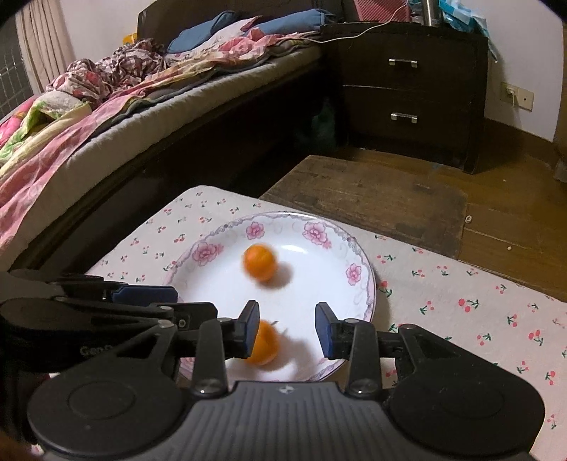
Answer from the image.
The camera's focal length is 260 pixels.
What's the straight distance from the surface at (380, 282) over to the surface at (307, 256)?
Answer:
7.4 centimeters or so.
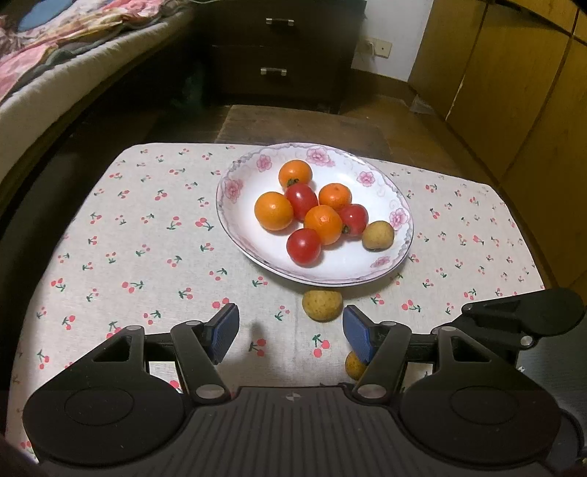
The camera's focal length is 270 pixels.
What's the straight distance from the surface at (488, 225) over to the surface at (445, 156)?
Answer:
82.1 centimeters or so.
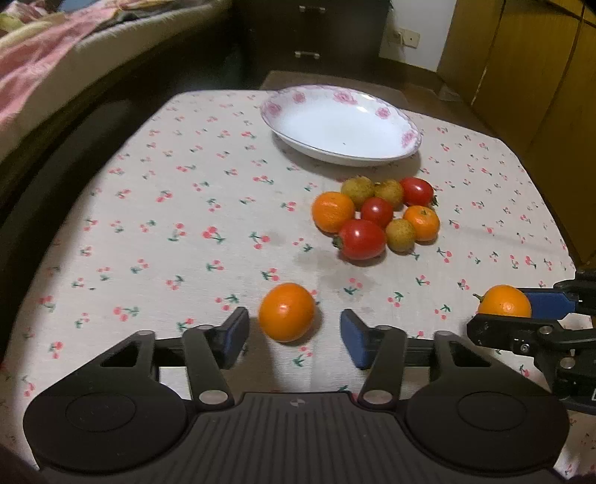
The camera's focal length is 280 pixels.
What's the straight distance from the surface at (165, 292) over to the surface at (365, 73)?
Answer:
111.4 centimeters or so.
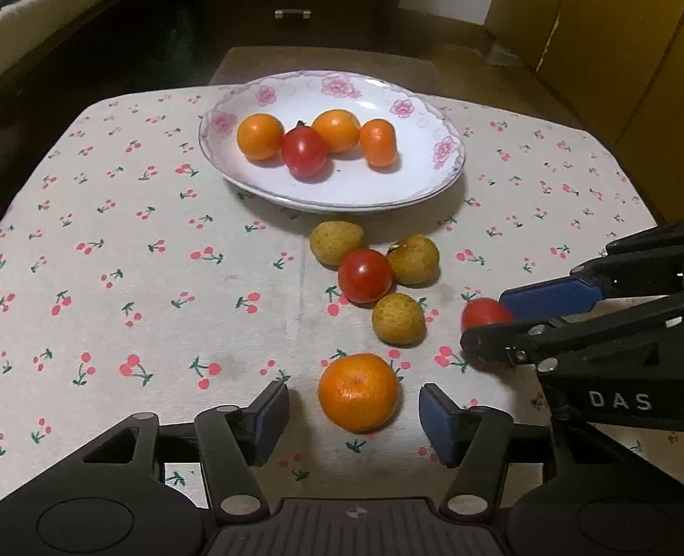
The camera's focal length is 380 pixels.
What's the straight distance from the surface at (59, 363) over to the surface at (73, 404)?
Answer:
2.5 centimeters or so.
